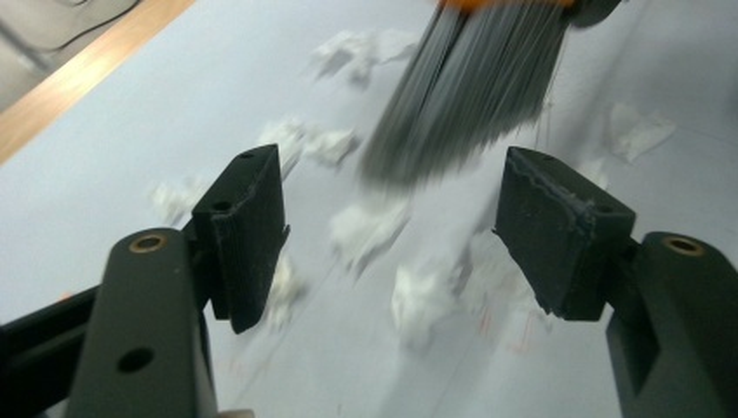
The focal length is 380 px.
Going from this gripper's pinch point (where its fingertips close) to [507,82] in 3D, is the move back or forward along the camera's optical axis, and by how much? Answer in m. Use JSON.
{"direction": "forward", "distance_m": 0.037}

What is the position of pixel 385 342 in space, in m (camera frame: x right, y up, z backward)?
(0.009, -0.075, -0.214)

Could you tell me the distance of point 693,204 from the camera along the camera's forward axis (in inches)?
8.90

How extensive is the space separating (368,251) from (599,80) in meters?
0.21

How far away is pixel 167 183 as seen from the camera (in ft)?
0.93

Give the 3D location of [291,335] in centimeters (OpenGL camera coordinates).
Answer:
(-4.6, -7.4, -22.2)

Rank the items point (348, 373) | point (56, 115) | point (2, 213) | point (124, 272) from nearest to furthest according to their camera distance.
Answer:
point (124, 272)
point (348, 373)
point (2, 213)
point (56, 115)

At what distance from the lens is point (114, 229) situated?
0.894 ft

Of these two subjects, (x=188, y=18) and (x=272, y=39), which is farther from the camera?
(x=188, y=18)

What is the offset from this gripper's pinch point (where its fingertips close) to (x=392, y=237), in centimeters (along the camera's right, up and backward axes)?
(1.0, -2.3, -13.5)

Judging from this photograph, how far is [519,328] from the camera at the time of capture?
0.682ft

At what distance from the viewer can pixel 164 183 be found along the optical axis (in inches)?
11.22

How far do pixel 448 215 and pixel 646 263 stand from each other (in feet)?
0.57

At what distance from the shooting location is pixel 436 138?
14.5 centimetres

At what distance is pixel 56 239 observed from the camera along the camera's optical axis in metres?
0.28

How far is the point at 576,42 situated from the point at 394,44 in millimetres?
146

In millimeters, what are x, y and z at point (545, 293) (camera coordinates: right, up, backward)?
(43, -21, -93)

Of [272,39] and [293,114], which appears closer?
[293,114]

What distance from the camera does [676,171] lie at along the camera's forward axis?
237mm

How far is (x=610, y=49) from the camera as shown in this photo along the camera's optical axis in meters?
0.29

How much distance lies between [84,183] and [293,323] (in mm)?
211

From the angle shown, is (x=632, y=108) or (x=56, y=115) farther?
(x=56, y=115)

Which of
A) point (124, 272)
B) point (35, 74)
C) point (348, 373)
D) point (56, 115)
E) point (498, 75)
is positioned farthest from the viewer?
point (35, 74)

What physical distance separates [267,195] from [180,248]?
1.10 inches

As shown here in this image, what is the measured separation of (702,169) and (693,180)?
0.01 m

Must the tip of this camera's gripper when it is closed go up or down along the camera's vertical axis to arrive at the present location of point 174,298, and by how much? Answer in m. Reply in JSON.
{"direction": "down", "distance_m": 0.020}

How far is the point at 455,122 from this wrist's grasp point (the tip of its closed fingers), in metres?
0.05
